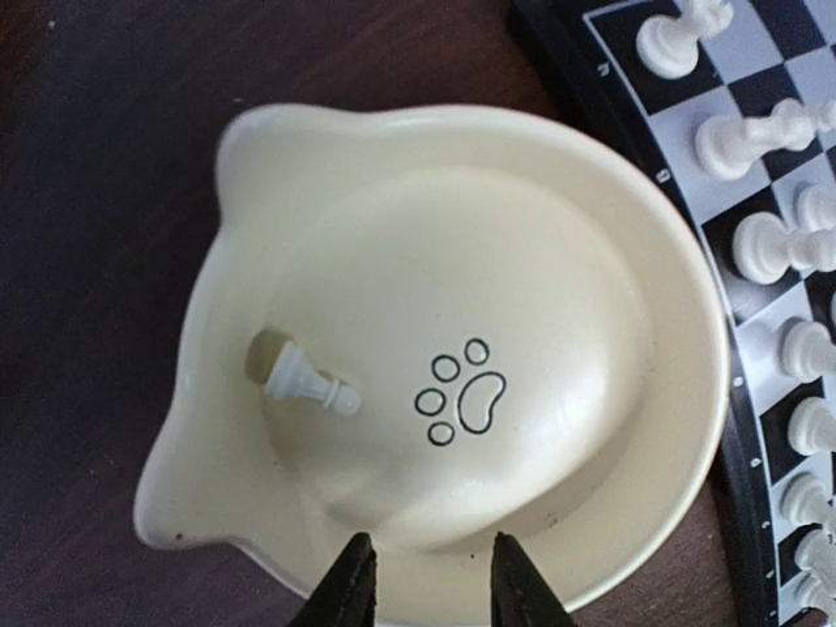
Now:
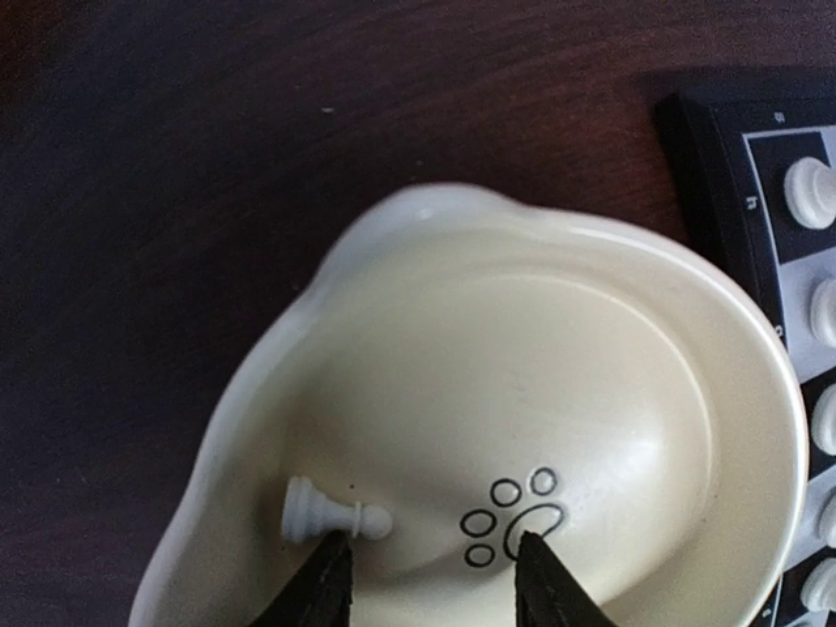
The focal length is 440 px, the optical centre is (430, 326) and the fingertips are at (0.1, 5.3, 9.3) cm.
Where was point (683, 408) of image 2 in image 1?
[598, 269]
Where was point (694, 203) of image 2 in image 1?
[556, 87]
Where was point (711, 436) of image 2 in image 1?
[633, 293]
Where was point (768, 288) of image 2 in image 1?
[642, 139]
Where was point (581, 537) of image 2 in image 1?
[529, 402]
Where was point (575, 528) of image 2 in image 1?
[520, 393]
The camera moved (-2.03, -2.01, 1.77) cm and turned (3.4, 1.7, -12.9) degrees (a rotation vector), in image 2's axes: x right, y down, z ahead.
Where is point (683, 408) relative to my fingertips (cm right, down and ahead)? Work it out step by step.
In image 1: (598, 269)
Lens distortion: too large to triangulate
Depth by eye ≈ 9.0 cm
Right of the camera ≈ 5.9 cm
Down from the camera ≈ 1.9 cm
From the fingertips = (right, down, depth) − fingertips = (5.9, 1.9, 9.0) − (0.1, 5.3, 9.3) = (5.8, -3.4, -0.3) cm
Between the fingers? no
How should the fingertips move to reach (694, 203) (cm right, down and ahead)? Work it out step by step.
In image 1: (556, 87)
Lens distortion: too large to triangulate
Depth by eye ≈ 9.1 cm
Right of the camera ≈ 6.4 cm
Down from the camera ≈ -3.0 cm
From the fingertips = (right, down, depth) − fingertips = (6.4, -3.0, 9.1) − (0.1, 5.3, 9.3) = (6.3, -8.3, -0.2) cm
Between the fingers? no
